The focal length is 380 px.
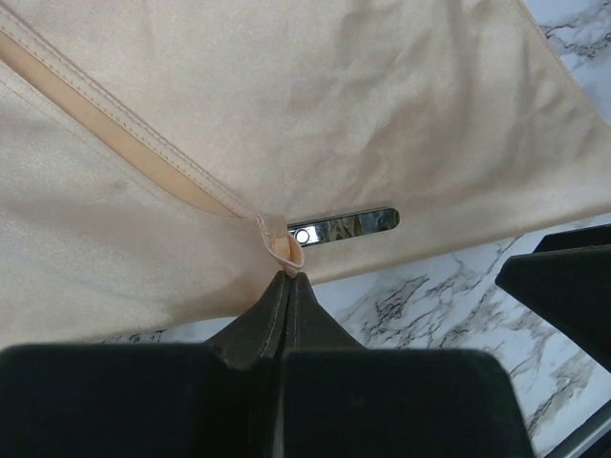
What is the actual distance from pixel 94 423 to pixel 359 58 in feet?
0.655

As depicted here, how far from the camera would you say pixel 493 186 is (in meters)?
0.237

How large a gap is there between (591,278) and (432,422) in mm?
119

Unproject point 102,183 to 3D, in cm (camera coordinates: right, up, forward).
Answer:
(-9.1, 2.2, 16.4)

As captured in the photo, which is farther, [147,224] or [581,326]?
[147,224]

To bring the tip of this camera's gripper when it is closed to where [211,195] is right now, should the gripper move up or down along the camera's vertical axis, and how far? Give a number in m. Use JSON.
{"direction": "up", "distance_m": 0.037}

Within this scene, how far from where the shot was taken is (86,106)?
0.157 meters

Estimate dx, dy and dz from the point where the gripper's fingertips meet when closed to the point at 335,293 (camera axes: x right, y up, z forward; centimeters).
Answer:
(2.2, -1.5, 6.4)

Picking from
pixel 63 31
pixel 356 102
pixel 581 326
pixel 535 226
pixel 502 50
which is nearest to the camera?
pixel 581 326

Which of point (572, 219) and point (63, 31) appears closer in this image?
point (63, 31)

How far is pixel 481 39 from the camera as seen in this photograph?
21.6 cm

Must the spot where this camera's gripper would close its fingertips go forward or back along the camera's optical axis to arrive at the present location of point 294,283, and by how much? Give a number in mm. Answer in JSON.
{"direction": "back", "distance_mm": 22}

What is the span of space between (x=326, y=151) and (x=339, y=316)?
94 mm

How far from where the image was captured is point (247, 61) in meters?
0.176

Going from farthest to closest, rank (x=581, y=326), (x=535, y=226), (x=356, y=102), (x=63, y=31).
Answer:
(x=535, y=226) → (x=356, y=102) → (x=63, y=31) → (x=581, y=326)

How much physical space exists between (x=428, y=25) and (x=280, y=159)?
0.367 ft

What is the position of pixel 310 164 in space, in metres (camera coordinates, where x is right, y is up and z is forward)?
(0.001, 0.036, 0.195)

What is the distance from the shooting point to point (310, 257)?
20.0cm

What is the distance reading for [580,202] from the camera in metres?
0.267

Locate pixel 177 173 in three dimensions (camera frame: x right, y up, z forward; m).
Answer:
(-0.061, 0.028, 0.174)

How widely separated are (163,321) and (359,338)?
112 millimetres

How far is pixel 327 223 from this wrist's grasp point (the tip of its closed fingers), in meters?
0.056

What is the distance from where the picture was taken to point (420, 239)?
0.224 m

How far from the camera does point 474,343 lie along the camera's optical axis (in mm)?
256

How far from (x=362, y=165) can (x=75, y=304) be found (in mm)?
156

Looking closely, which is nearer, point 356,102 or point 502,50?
point 356,102

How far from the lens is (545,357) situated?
284mm
